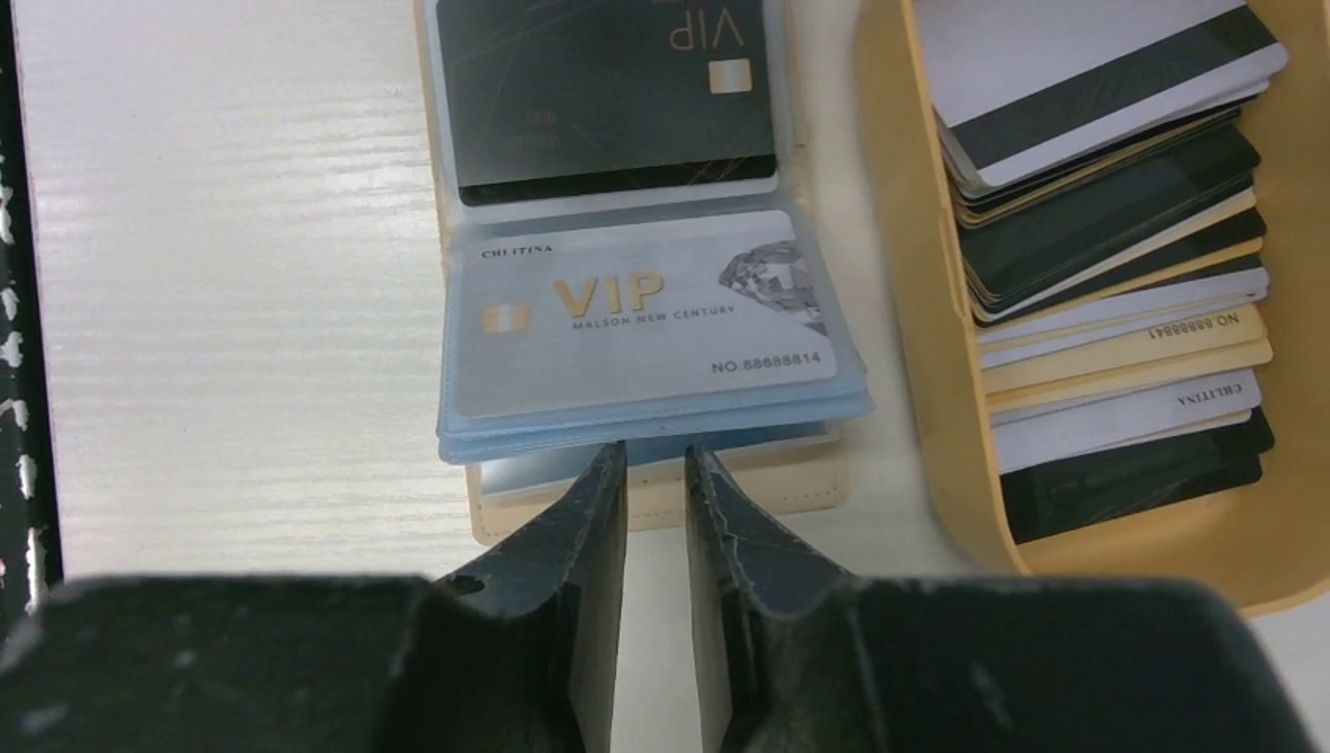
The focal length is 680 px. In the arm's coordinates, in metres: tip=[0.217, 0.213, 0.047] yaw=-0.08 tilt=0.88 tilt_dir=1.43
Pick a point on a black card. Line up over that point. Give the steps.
Black card: pixel (607, 90)
Going straight down, the gripper lands at: (653, 453)
Gap right in the picture ~ -0.011 m
Gap up in the picture ~ 0.093 m
Picture right, in the arm's axes = (cos(yaw), sin(yaw)) = (cos(-0.08), sin(-0.08)) = (0.997, -0.080)
Picture up, in the arm's axes = (-sin(yaw), cos(yaw)) = (0.080, 0.997)
Move = gap right * picture right + gap up * picture up = -0.011 * (0.997, -0.080) + 0.093 * (0.080, 0.997) = (-0.004, 0.094) m
Target = tip + move = (0.217, 0.213) + (-0.004, 0.094) = (0.213, 0.307) m
Length of the move = sqrt((-0.004)**2 + 0.094**2) = 0.094 m
Lined up before moving (within 0.02 m)? 0.094 >= 0.02, so no
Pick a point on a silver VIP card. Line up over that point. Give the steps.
Silver VIP card: pixel (625, 314)
Going straight down, the gripper lands at: (653, 453)
Gap right in the picture ~ -0.006 m
Gap up in the picture ~ 0.033 m
Picture right, in the arm's axes = (cos(yaw), sin(yaw)) = (cos(-0.08), sin(-0.08)) = (0.997, -0.080)
Picture up, in the arm's axes = (-sin(yaw), cos(yaw)) = (0.080, 0.997)
Move = gap right * picture right + gap up * picture up = -0.006 * (0.997, -0.080) + 0.033 * (0.080, 0.997) = (-0.003, 0.033) m
Target = tip + move = (0.217, 0.213) + (-0.003, 0.033) = (0.214, 0.246) m
Length of the move = sqrt((-0.003)**2 + 0.033**2) = 0.033 m
Lined up before moving (within 0.02 m)? 0.033 >= 0.02, so no
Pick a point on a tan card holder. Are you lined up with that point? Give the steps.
Tan card holder: pixel (1239, 540)
Going straight down, the gripper lands at: (653, 453)
Gap right in the picture ~ 0.160 m
Gap up in the picture ~ -0.026 m
Picture right, in the arm's axes = (cos(yaw), sin(yaw)) = (cos(-0.08), sin(-0.08)) = (0.997, -0.080)
Picture up, in the arm's axes = (-sin(yaw), cos(yaw)) = (0.080, 0.997)
Move = gap right * picture right + gap up * picture up = 0.160 * (0.997, -0.080) + (-0.026) * (0.080, 0.997) = (0.157, -0.039) m
Target = tip + move = (0.217, 0.213) + (0.157, -0.039) = (0.374, 0.174) m
Length of the move = sqrt(0.157**2 + (-0.039)**2) = 0.162 m
Lined up (within 0.02 m)? 0.162 >= 0.02, so no
